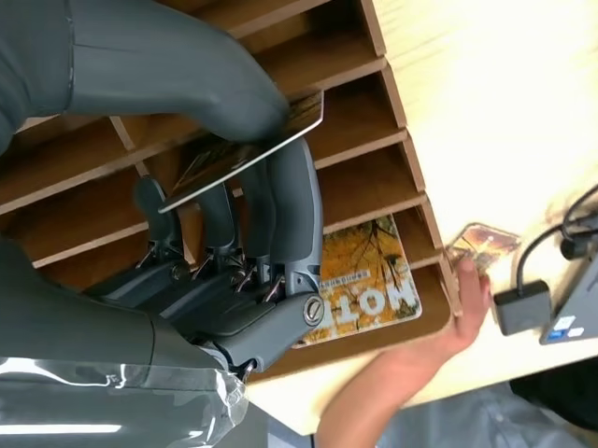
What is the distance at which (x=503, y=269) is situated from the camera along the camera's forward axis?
1.278 feet

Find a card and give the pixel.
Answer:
(243, 153)

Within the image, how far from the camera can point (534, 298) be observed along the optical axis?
1.305 ft

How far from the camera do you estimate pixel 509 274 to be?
39.5cm

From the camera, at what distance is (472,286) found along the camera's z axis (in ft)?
1.22

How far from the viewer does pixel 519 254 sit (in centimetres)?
37.8

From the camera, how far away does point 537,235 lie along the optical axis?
36.4 cm

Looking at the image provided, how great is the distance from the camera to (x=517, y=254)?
37.8 centimetres

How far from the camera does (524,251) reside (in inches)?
14.77
